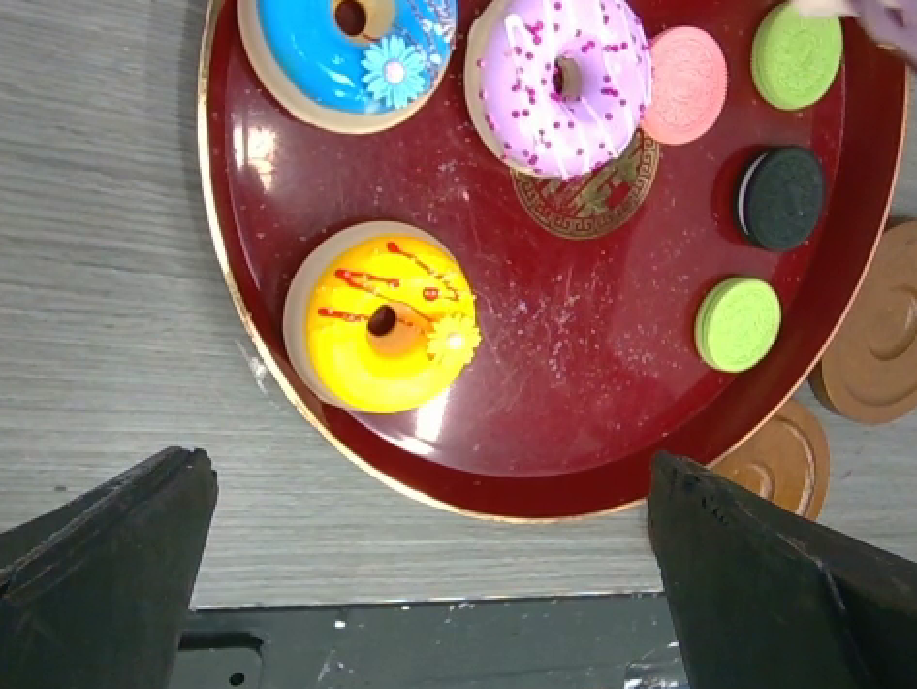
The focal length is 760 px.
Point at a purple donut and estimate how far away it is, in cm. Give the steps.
Location: (555, 72)
Endpoints: (466, 75), (650, 75)
Size in pixels = 650 - 466 = 184 px
Physical size ≈ 6.6 cm
Depth = focal length × physical size / size in pixels = 760 × 6.6 / 184 = 27.3 cm
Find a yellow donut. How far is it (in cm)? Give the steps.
Location: (367, 295)
Endpoints: (312, 388), (448, 252)
Size in pixels = √((448 - 312)² + (388 - 252)²) = 192 px
Physical size ≈ 6.6 cm
Depth = focal length × physical size / size in pixels = 760 × 6.6 / 192 = 26.1 cm
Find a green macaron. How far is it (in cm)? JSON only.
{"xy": [797, 49], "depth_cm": 31.9}
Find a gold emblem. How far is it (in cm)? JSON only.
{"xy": [582, 208], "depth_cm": 30.8}
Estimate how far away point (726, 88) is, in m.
0.312
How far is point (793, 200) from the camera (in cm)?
33.4
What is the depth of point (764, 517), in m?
0.105
